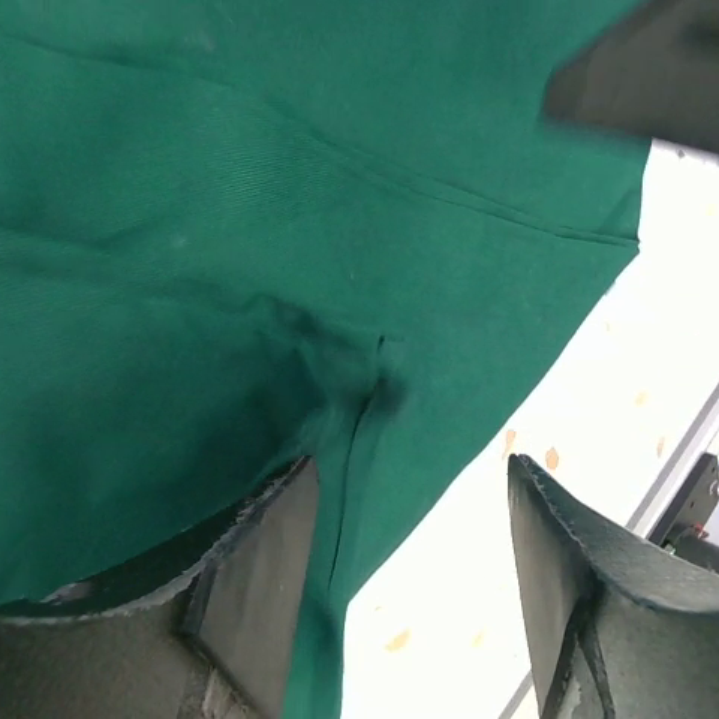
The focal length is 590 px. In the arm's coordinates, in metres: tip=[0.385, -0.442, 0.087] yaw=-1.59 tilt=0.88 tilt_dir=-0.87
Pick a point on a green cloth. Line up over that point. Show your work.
Green cloth: at (267, 231)
Where the gripper would land: (323, 413)
Error right in the picture ≈ -0.014 m
Error up in the picture ≈ 0.055 m
Picture right, in the arm's axes = (cos(yaw), sin(yaw)) = (cos(-1.59), sin(-1.59)) = (-0.019, -1.000)
Picture up, in the arm's axes = (-sin(yaw), cos(yaw)) = (1.000, -0.019)
Move = error right × picture right + error up × picture up = -0.014 × (-0.019, -1.000) + 0.055 × (1.000, -0.019) = (0.055, 0.013) m
New position = tip + move = (0.385, -0.442) + (0.055, 0.013) = (0.440, -0.429) m
Length of the move = √(0.055² + 0.013²) = 0.057 m
Lined up to begin with (within 0.02 m)? 0.057 ≥ 0.02, so no
